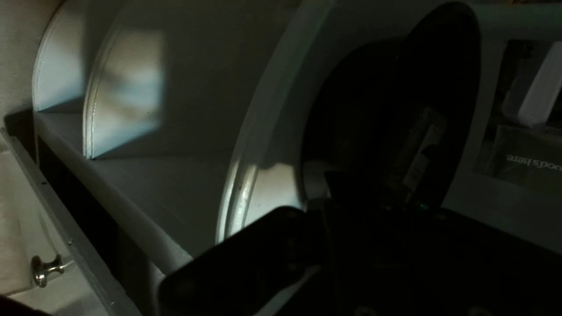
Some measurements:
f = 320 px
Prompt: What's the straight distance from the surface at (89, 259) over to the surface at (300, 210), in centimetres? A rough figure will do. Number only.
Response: 21

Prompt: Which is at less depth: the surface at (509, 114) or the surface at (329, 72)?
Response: surface at (329, 72)

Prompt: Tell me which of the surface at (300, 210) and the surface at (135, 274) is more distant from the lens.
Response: surface at (135, 274)

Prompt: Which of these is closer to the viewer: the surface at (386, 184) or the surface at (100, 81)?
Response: surface at (386, 184)

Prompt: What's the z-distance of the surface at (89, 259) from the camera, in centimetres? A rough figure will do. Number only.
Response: 25

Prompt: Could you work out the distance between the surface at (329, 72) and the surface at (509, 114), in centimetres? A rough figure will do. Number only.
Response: 177

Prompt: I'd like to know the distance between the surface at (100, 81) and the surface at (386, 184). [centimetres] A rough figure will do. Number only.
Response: 31

